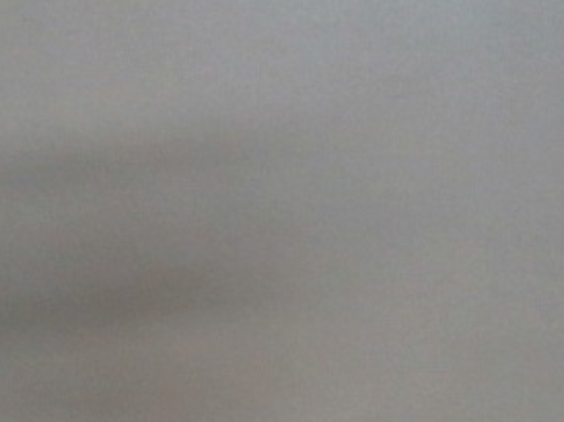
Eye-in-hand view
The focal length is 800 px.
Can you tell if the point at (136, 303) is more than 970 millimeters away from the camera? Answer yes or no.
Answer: no
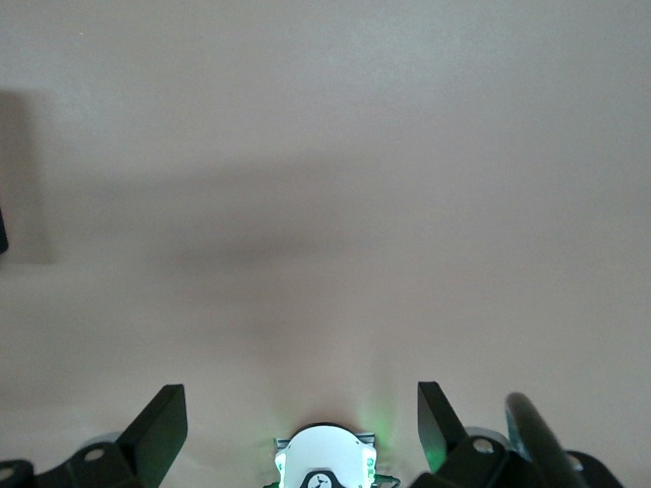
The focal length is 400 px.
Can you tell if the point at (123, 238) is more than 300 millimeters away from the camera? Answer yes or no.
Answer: yes
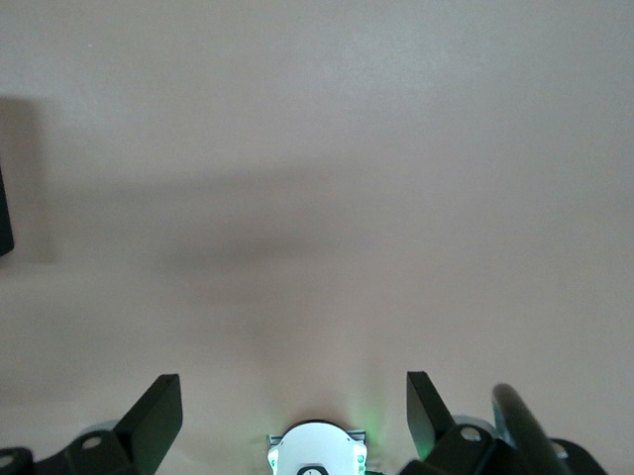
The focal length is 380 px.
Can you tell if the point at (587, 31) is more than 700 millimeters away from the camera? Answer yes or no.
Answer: no
